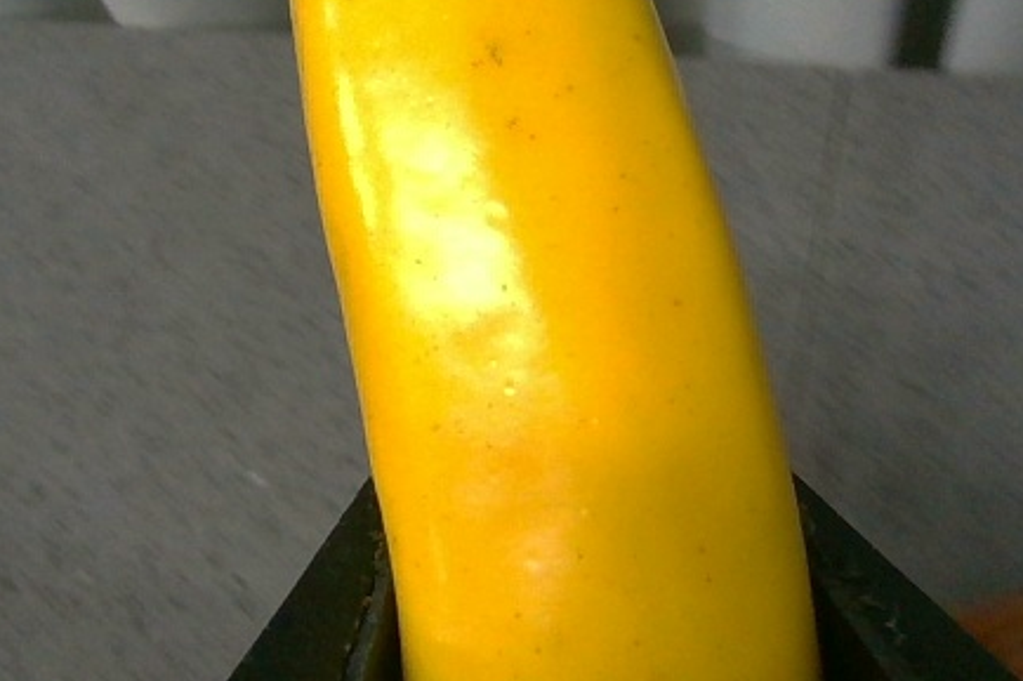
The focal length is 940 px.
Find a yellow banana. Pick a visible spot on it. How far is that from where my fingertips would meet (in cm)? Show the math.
Where the fingertips would meet: pixel (541, 488), depth ~ 10.0 cm
Yellow banana: pixel (573, 432), depth ~ 7.0 cm
Forward = object depth - fingertip depth = 7.0 - 10.0 = -3.0 cm
Right of the fingertips ~ 0.0 cm
Down from the fingertips ~ -1.1 cm
Straight-line distance = sqrt(forward**2 + right**2 + down**2) = sqrt((-3.0)**2 + 0.0**2 + (-1.1)**2) = 3.2 cm
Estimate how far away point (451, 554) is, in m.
0.071
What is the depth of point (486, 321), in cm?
7.3
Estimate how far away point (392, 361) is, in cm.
7.6
